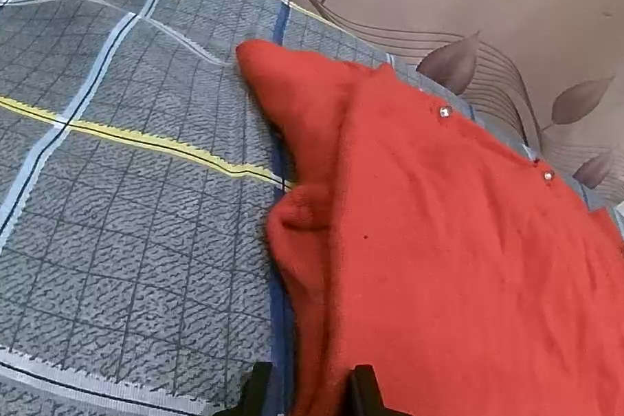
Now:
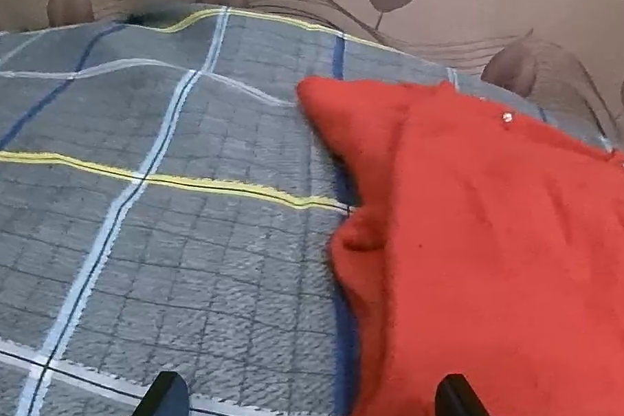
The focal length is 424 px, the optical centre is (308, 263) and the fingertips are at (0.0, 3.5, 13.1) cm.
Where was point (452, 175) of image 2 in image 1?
[396, 164]
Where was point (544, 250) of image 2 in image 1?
[481, 251]
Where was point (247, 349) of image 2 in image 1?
[179, 330]
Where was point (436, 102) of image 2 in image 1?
[377, 86]
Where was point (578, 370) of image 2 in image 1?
[509, 372]
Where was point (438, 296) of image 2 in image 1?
[384, 289]
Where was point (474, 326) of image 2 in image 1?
[417, 322]
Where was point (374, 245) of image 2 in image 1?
[314, 226]
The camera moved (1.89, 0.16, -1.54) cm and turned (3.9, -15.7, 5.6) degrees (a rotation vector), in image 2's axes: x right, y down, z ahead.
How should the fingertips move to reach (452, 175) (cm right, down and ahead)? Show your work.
In image 1: (396, 164)
Lens distortion: too large to triangulate
Depth by eye ≈ 19.0 cm
Right of the camera ≈ 6.8 cm
Down from the camera ≈ -4.1 cm
From the fingertips = (right, down, depth) - fingertips = (6.8, -4.1, 19.0) - (0.0, 3.5, 13.1) = (6.8, -7.6, 5.9) cm
Between the fingers? no
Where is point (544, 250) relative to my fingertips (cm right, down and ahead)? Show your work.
In image 1: (481, 251)
Lens distortion: too large to triangulate
Depth by eye ≈ 17.3 cm
Right of the camera ≈ 10.8 cm
Down from the camera ≈ -0.6 cm
From the fingertips = (right, down, depth) - fingertips = (10.8, -0.6, 17.3) - (0.0, 3.5, 13.1) = (10.8, -4.1, 4.2) cm
Between the fingers? no
